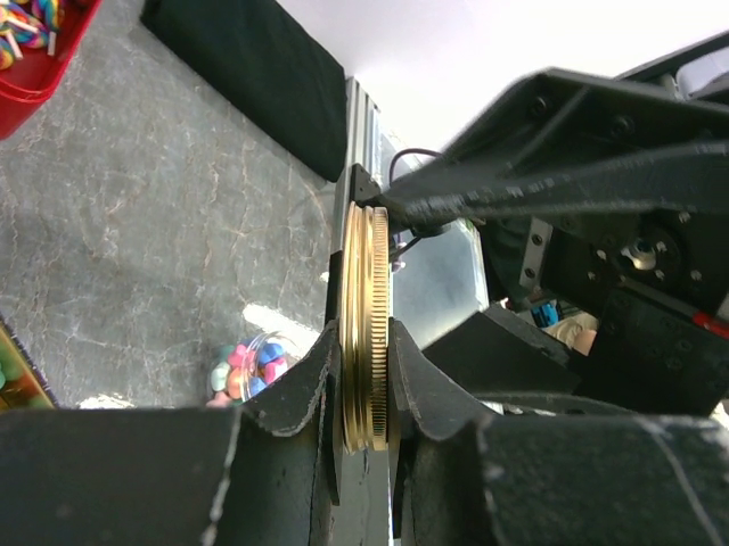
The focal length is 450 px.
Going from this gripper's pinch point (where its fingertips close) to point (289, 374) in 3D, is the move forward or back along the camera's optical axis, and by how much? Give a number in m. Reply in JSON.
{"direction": "back", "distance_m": 0.054}

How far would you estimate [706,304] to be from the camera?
6.61 inches

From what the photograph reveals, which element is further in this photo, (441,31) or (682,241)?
(441,31)

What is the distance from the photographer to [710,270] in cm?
16.3

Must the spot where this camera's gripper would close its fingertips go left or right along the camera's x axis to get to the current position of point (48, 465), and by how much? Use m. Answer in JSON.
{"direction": "left", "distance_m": 0.021}

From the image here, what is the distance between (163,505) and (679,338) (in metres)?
0.19

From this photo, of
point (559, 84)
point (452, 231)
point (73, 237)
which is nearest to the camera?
point (559, 84)

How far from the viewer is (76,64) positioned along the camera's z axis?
341mm

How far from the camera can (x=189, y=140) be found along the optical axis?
0.42m

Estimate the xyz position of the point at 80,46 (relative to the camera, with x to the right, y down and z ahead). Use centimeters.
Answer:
(-23.0, -18.1, 34.8)

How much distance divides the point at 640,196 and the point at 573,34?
2.411 feet

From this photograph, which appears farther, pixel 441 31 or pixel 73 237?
pixel 441 31

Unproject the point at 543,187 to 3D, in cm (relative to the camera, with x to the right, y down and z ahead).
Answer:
(5.0, -2.5, 12.8)

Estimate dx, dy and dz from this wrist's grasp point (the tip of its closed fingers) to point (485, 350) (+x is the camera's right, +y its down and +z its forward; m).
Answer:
(0.054, 0.017, 0.055)

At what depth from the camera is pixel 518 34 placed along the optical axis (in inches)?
28.18

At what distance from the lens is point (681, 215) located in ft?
0.53

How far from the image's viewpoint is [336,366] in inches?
4.02

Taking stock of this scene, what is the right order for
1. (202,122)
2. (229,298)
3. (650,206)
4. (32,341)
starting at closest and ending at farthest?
(650,206) → (32,341) → (229,298) → (202,122)

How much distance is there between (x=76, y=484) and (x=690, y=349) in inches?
7.76

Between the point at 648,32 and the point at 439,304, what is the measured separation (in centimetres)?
56.0

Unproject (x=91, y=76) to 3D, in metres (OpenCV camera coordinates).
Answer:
(-0.221, -0.157, 0.349)

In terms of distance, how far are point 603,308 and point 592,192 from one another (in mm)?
90

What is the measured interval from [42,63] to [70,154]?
0.07 meters

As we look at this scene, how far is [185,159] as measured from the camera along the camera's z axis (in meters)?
0.41

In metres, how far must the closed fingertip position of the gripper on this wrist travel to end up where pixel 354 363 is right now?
0.03

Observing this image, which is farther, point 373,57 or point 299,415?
point 373,57

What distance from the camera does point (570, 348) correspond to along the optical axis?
0.20m
